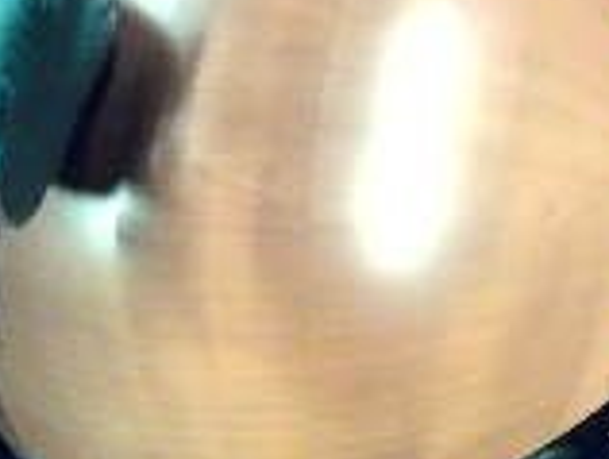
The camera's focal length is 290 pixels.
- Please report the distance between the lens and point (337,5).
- 0.128 meters
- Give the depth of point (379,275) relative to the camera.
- 0.157 meters
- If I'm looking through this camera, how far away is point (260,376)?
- 0.166 meters
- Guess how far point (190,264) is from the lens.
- 0.153 meters
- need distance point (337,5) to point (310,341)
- 0.178 meters
